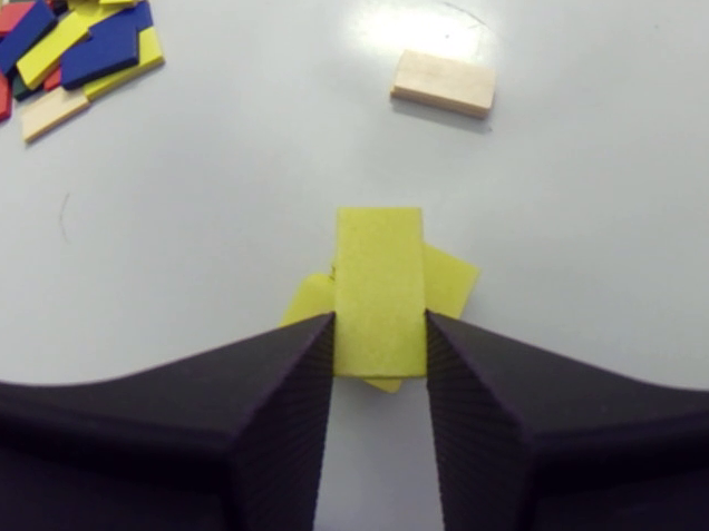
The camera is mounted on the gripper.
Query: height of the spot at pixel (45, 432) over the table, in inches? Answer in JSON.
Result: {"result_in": 5.2}
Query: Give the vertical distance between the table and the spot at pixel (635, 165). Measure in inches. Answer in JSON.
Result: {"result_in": 0.0}
